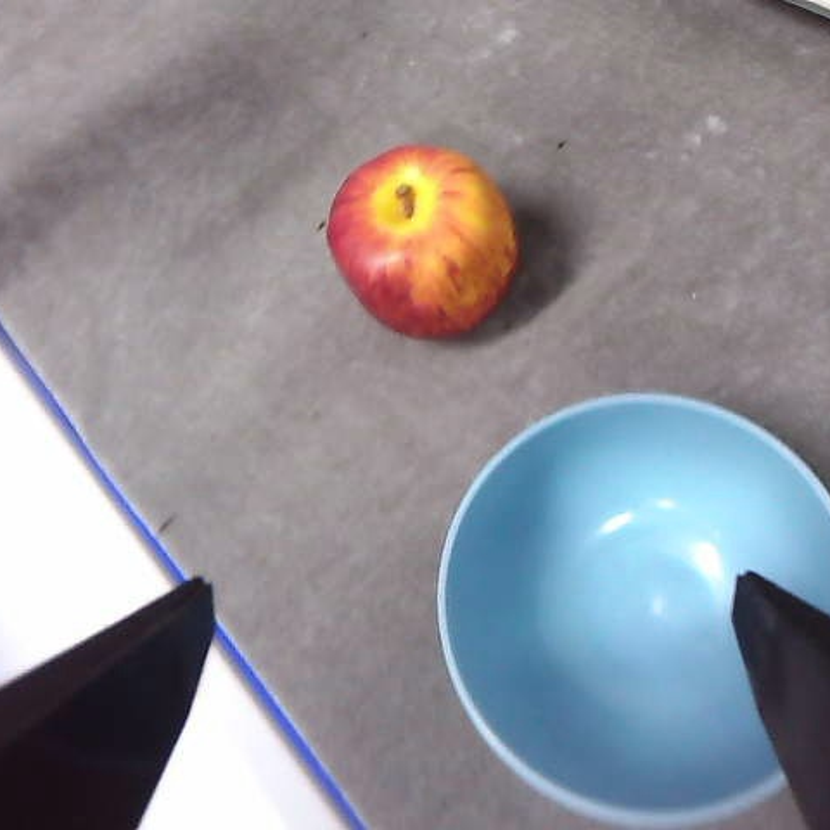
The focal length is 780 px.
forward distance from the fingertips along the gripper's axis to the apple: 19.5 cm
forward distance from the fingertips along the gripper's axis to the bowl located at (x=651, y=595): 13.0 cm
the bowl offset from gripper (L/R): right by 6.2 cm
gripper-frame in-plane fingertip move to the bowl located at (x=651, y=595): right by 6.2 cm and down by 8.9 cm
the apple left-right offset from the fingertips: left by 2.1 cm
